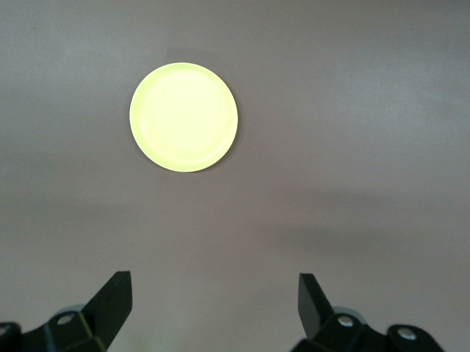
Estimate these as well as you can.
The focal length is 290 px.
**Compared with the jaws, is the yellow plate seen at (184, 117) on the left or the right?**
left

